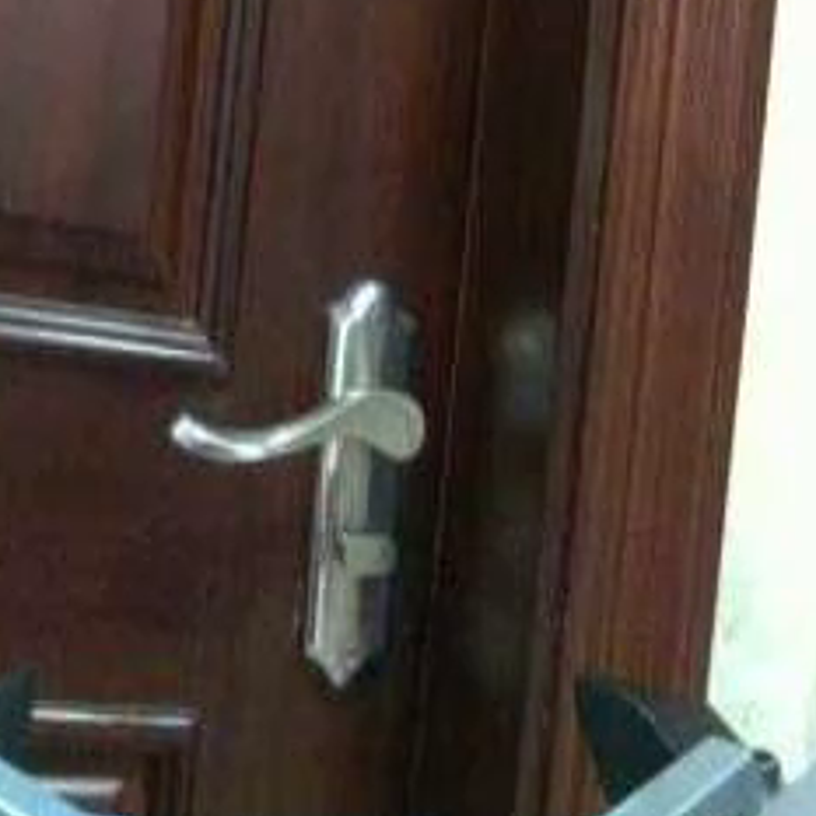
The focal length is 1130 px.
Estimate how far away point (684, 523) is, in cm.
46.5
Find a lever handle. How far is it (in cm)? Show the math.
Pixel: (369, 415)
Edges: (173, 430), (421, 424)
Size in the image = √((421 − 173)² + (430 − 424)²) = 248 px
Physical size ≈ 11.1 cm
Distance = focal length × physical size ÷ size in the image = 1130 × 11.1 ÷ 248 = 50.6 cm
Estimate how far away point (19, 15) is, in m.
0.49
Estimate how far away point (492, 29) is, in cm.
53.4
